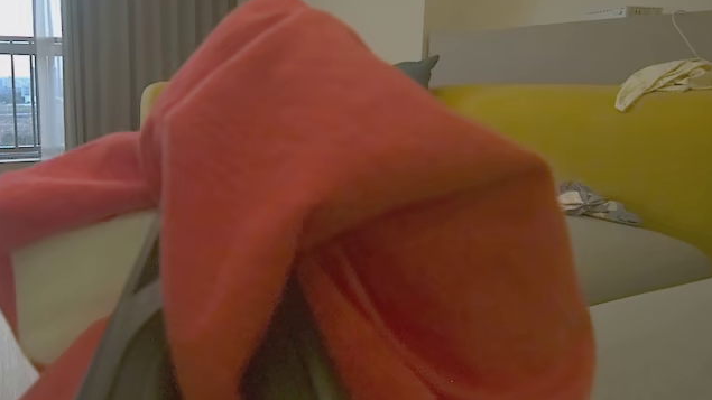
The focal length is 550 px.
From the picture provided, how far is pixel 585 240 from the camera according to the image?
1215 mm

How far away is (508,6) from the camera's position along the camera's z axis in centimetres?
248.2

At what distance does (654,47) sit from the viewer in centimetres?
169.5

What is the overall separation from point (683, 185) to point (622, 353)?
31.65 inches

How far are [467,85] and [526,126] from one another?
0.340 metres

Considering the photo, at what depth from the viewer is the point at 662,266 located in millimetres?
1209

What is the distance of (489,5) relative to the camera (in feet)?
8.363

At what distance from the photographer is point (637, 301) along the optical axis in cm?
87.7

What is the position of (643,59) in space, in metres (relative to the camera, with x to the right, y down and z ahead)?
(0.796, -0.402, 1.720)

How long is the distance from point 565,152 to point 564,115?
104 millimetres

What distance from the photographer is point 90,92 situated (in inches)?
131.15

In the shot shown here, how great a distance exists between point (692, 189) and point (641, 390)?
86.8cm

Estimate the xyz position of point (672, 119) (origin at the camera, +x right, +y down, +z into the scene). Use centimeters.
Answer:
(70.0, -18.8, 140.1)

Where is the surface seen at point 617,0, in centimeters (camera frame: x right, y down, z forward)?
(91.9, -72.0, 213.6)

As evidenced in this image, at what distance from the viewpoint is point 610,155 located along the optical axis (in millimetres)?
1486

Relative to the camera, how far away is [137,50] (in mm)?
3464
